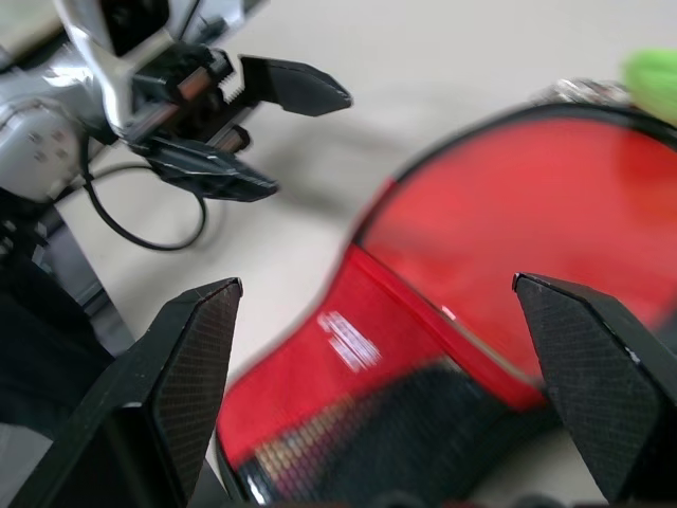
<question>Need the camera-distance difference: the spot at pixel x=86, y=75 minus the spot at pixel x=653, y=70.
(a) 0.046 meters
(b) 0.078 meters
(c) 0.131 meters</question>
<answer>(a)</answer>
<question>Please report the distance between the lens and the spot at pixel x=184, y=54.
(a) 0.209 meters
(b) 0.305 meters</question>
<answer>(a)</answer>
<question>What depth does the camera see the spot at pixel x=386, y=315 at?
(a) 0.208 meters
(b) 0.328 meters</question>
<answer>(a)</answer>
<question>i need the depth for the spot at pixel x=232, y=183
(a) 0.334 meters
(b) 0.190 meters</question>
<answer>(b)</answer>
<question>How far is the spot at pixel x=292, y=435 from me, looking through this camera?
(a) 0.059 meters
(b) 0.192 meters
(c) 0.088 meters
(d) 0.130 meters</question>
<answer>(b)</answer>
